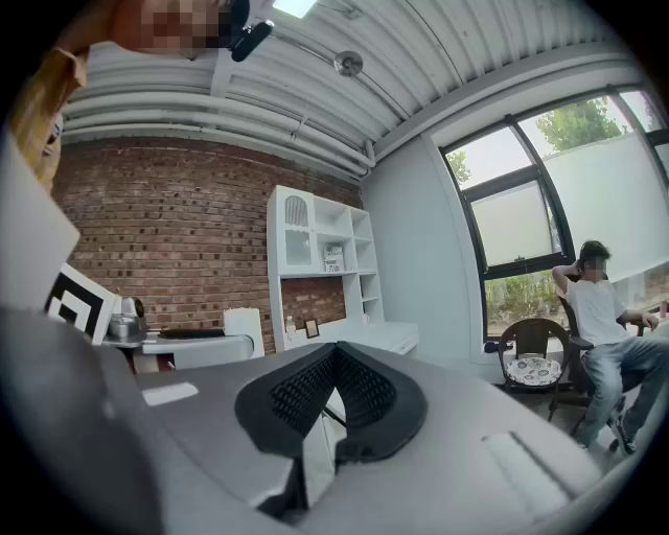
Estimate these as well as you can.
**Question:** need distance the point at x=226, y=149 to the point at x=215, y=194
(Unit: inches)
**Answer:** About 20.6 in.

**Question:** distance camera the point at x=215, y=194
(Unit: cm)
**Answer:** About 101.8 cm.

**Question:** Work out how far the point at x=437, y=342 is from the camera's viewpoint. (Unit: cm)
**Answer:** About 127.3 cm.

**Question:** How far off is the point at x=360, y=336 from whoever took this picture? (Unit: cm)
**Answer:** About 110.6 cm.

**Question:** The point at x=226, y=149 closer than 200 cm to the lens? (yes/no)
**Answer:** Yes.

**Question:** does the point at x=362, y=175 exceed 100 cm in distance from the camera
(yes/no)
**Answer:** Yes.

